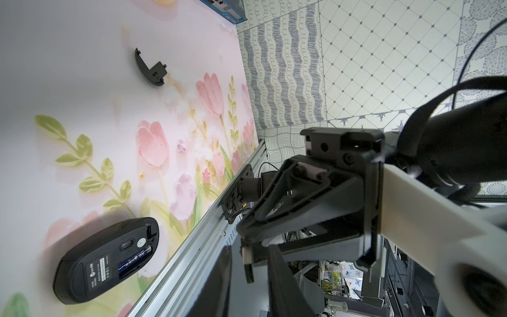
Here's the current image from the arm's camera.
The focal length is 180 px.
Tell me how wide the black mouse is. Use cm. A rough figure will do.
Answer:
6
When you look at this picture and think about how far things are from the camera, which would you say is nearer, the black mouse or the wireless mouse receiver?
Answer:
wireless mouse receiver
